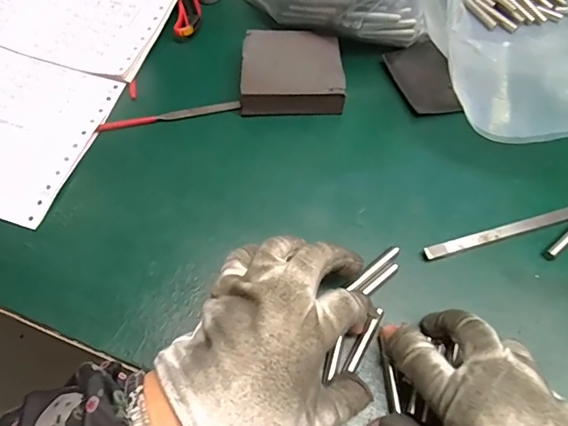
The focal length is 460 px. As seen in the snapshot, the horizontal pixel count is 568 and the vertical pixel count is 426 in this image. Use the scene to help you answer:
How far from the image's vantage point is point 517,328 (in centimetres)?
29.5

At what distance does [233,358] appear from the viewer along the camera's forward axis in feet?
0.755

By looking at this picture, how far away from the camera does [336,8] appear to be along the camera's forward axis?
356 millimetres

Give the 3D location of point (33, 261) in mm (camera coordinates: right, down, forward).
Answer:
(-170, 33, 308)

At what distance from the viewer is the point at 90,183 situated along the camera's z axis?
33.5 cm

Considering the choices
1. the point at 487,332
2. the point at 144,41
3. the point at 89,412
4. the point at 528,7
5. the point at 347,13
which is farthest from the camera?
the point at 528,7

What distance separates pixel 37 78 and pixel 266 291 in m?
0.281

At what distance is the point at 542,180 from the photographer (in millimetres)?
349

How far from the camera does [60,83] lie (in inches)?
14.83

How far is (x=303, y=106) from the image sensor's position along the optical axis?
0.364 metres

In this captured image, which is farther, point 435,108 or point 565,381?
point 435,108

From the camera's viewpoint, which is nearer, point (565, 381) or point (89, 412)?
point (89, 412)

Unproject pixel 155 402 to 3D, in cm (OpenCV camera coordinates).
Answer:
(-6.3, 9.3, 22.5)

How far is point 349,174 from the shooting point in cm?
34.7

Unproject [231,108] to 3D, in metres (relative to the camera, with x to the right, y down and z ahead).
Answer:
(-0.043, -0.085, 0.370)

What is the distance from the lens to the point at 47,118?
356 mm

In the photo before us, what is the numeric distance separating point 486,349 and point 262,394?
0.116 meters

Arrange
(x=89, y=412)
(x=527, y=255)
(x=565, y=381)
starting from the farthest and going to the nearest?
1. (x=527, y=255)
2. (x=565, y=381)
3. (x=89, y=412)

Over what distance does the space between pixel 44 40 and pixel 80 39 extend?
3.0cm

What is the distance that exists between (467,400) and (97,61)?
1.205 feet

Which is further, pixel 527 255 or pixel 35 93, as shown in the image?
pixel 35 93

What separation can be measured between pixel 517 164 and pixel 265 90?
0.204 metres

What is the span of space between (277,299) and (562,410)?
14.9 centimetres
